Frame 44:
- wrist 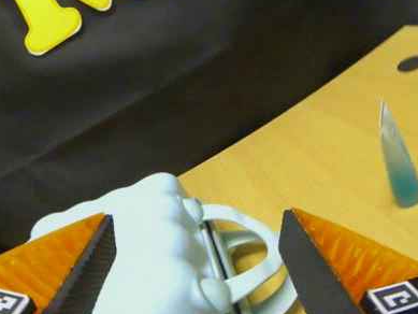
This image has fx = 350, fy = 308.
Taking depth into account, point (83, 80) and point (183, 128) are 20 centimetres apart.
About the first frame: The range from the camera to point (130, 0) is 49 centimetres.
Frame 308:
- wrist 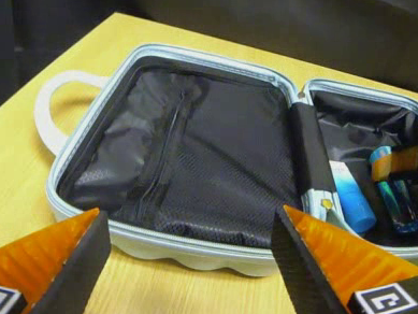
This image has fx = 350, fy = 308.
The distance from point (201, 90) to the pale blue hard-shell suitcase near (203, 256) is 25 centimetres.
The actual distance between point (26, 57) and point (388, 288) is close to 86 centimetres.
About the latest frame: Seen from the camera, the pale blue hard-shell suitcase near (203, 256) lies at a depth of 25 centimetres.
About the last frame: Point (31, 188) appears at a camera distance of 29 centimetres.
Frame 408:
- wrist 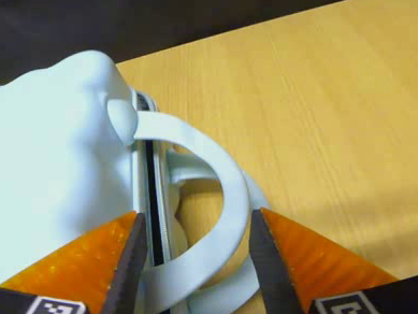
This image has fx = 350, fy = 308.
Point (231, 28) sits 47 centimetres from the camera.
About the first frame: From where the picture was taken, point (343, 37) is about 58 centimetres away.
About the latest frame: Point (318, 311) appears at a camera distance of 8 centimetres.
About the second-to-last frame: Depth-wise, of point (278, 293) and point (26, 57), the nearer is point (278, 293).
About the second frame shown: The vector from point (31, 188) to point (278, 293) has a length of 24 centimetres.
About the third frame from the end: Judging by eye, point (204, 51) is 54 centimetres from the camera.
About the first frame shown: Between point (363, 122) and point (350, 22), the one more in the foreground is point (363, 122).
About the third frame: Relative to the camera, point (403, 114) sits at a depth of 30 centimetres.
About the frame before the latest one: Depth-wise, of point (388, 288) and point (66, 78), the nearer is point (388, 288).
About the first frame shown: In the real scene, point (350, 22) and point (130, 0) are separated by 41 centimetres, point to point.
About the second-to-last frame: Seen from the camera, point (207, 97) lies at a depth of 41 centimetres.
